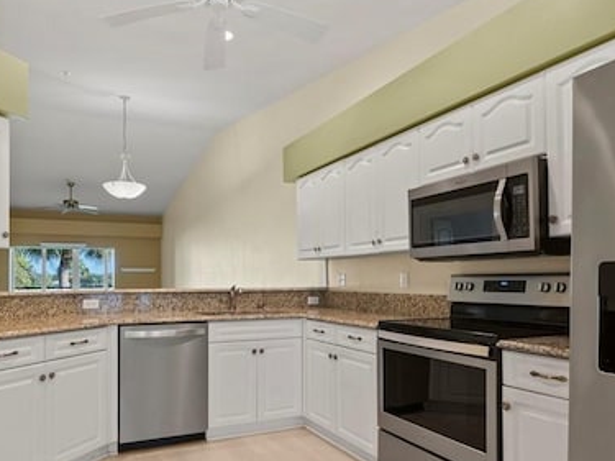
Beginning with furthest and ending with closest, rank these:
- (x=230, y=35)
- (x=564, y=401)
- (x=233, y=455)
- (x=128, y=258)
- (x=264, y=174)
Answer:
(x=128, y=258) > (x=264, y=174) > (x=230, y=35) > (x=233, y=455) > (x=564, y=401)

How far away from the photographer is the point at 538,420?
1.99 metres

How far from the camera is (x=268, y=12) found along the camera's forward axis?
2.66 m

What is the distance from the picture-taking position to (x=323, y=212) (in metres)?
3.97

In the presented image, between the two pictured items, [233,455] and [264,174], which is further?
[264,174]

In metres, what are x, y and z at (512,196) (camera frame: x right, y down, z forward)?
(0.95, -0.15, 2.44)

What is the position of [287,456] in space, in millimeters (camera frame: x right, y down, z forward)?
(-137, 1522, 3085)

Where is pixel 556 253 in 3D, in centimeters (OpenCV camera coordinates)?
(120, 13, 254)

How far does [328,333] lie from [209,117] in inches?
138

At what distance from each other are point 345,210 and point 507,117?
1401 mm

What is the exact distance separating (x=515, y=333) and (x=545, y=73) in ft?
3.93

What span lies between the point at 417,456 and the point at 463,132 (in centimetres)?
177

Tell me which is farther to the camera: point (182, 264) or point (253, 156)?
point (182, 264)

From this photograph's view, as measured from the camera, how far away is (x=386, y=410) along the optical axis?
109 inches

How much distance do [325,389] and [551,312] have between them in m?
1.56

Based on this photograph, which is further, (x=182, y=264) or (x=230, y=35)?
(x=182, y=264)

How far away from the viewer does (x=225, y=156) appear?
6.58 metres

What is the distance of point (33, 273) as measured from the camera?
9129 millimetres

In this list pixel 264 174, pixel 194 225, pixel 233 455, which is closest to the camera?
pixel 233 455

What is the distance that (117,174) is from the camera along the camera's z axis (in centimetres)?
768

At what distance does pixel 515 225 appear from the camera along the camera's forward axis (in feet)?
7.88

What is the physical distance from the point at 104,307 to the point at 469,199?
8.55 ft

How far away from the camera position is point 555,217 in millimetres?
2335
